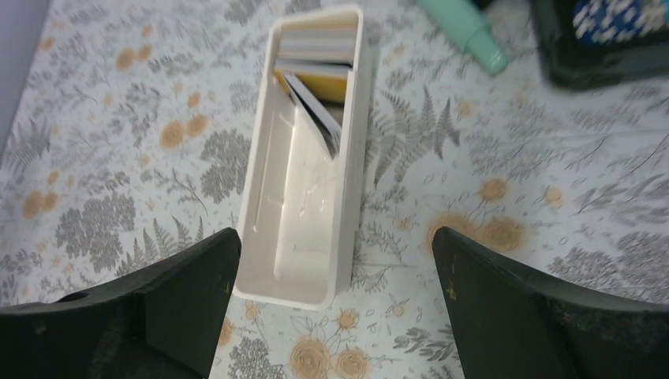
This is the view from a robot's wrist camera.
Q: What is the true 3D distance from the point at <218, 266> to the point at <133, 58>?
A: 20.4in
Q: nearer the camera? the point at <547, 129> or the point at <168, 128>
A: The point at <547, 129>
Q: Estimate the distance from the camera to the point at <380, 29>.
A: 14.4in
Q: closer one? the point at <218, 266> / the point at <133, 58>
A: The point at <218, 266>
